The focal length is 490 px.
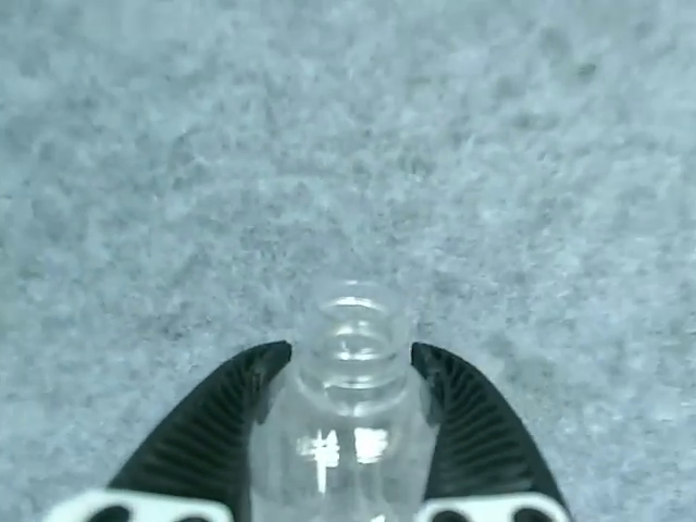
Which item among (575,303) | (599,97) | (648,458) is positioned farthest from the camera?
(648,458)

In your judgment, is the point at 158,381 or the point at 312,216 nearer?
the point at 312,216

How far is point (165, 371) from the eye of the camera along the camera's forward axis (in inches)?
5.82

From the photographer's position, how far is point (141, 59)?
4.44 inches

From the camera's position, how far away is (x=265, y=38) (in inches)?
4.35

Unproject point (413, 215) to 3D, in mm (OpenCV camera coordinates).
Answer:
(14, -12, 127)

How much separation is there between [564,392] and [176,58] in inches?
5.48

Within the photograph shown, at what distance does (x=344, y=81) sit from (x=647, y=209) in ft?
0.272

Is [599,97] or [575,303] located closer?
[599,97]

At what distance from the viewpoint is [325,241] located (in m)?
0.130

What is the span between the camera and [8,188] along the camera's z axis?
0.413 feet

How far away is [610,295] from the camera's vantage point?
135mm

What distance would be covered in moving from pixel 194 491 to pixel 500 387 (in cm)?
9.8

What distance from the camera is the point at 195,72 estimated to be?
114 mm

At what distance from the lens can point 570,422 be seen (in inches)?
6.02

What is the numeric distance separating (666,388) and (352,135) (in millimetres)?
119

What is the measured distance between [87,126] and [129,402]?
0.084 metres

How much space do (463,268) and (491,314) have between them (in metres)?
0.017

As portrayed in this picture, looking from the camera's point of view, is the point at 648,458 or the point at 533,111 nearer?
the point at 533,111

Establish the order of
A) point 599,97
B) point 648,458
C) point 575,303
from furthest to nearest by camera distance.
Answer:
point 648,458 → point 575,303 → point 599,97

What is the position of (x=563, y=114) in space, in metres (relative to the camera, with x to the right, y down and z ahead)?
(0.048, -0.035, 0.116)

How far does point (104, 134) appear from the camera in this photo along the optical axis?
0.120 m

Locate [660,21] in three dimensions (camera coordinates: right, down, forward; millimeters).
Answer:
(66, -53, 108)
